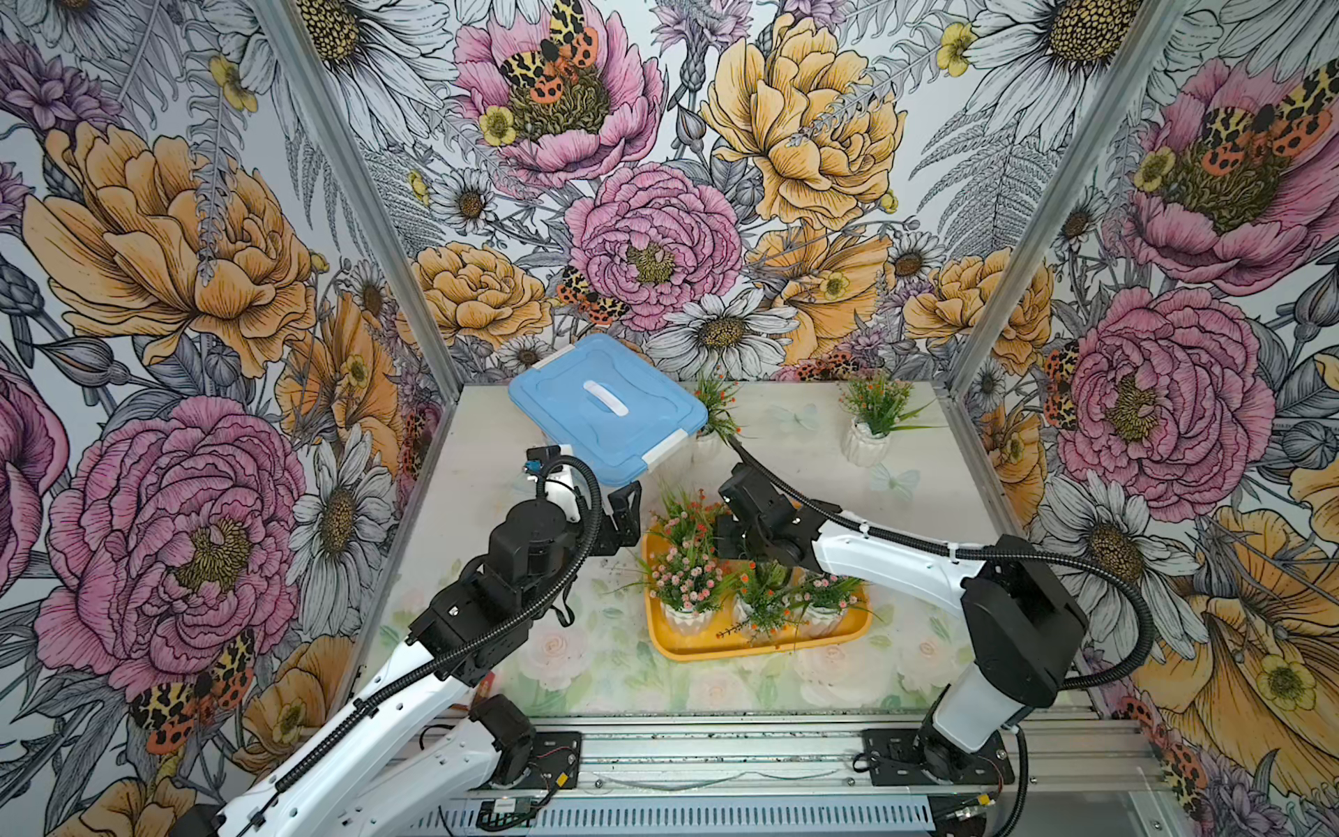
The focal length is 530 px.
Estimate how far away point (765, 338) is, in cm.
119.0
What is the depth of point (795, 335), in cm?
118.6
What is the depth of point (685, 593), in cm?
75.9
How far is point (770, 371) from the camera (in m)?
1.270
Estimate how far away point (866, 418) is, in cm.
104.8
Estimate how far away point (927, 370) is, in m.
1.260
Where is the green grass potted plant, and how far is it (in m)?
(876, 401), 1.048 m
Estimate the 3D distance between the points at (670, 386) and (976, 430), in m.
0.739
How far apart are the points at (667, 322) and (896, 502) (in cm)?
60.2
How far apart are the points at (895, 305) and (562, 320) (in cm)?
71.5
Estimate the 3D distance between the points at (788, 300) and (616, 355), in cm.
37.9
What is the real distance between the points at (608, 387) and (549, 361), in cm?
14.4
